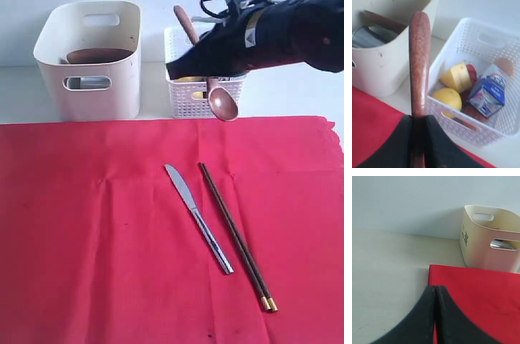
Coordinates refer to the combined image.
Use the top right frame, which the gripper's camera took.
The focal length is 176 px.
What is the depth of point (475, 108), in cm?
29.3
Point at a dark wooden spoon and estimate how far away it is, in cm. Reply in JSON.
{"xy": [419, 61], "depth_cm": 9.0}
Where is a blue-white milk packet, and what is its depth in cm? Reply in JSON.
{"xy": [487, 94], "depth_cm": 27.4}
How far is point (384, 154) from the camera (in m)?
0.065
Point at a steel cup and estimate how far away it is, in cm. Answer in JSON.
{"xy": [362, 37], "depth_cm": 32.8}
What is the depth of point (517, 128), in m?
0.232
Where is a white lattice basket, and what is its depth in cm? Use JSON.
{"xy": [517, 71], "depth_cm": 33.5}
